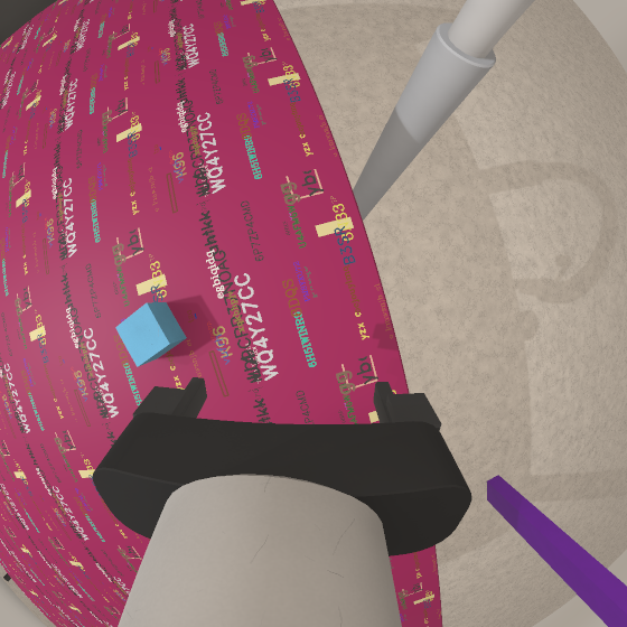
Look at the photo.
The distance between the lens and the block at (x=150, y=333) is 22.0 centimeters.
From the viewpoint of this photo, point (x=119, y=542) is 26.5 centimeters away.
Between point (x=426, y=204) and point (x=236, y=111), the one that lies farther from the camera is point (x=426, y=204).
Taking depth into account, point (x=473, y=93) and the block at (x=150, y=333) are 183.1 centimeters apart.
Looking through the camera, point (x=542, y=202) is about 120.8 centimeters away.
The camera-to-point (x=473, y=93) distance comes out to 116.6 centimeters.
